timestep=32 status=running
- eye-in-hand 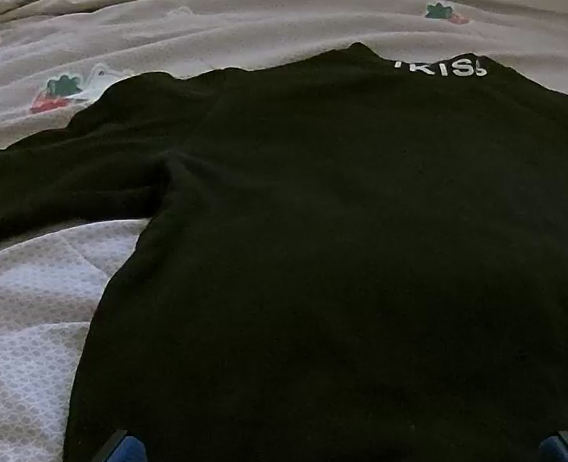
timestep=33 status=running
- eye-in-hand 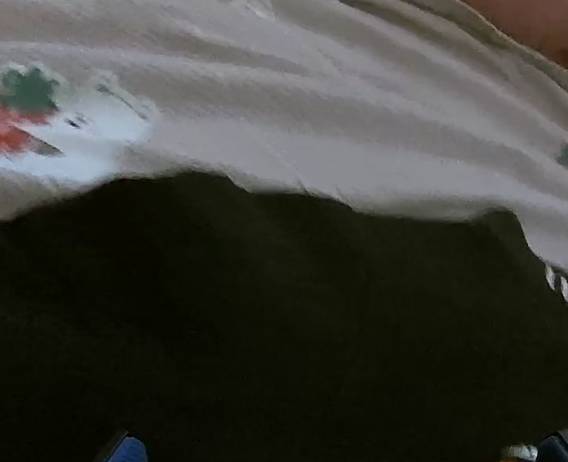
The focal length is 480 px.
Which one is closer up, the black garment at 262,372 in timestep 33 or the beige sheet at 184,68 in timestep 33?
The nearer one is the black garment.
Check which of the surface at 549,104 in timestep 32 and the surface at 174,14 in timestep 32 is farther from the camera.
The more distant is the surface at 174,14 in timestep 32.
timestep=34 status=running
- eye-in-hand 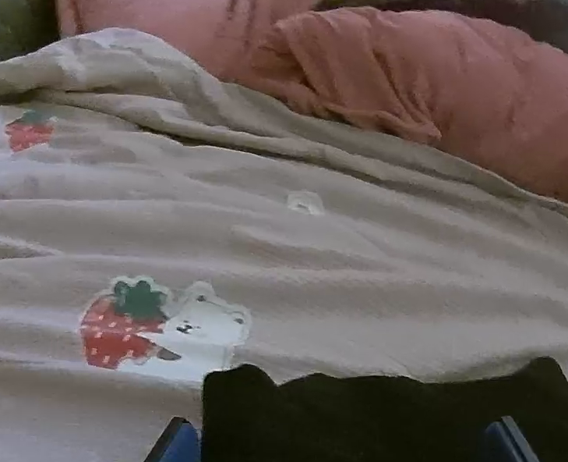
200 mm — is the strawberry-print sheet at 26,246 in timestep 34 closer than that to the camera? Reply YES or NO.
NO.
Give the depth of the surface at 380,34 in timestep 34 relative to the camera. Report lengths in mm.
The depth is 465 mm.
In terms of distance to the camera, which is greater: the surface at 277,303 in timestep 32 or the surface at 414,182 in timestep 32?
Farther: the surface at 414,182 in timestep 32
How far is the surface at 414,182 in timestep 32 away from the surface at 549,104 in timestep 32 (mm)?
It's about 206 mm.
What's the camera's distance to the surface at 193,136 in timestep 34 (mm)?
461 mm.
